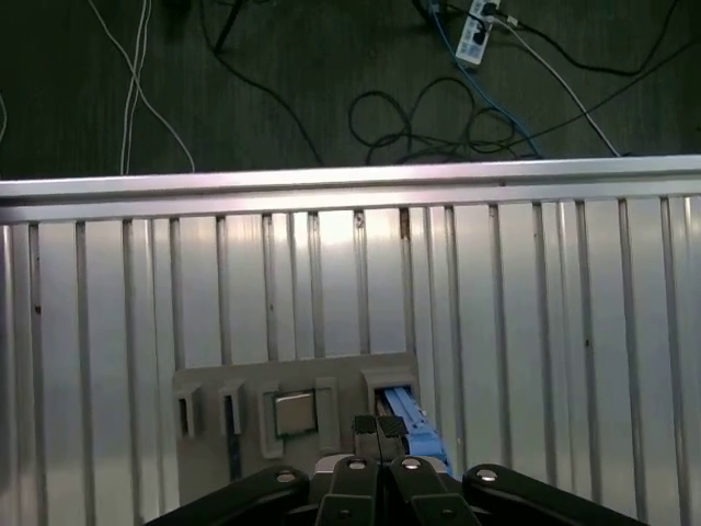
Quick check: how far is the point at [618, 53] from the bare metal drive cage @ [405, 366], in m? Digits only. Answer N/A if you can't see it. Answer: N/A
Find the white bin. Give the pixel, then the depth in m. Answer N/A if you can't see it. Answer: N/A
Can you see the floor? Answer: Yes
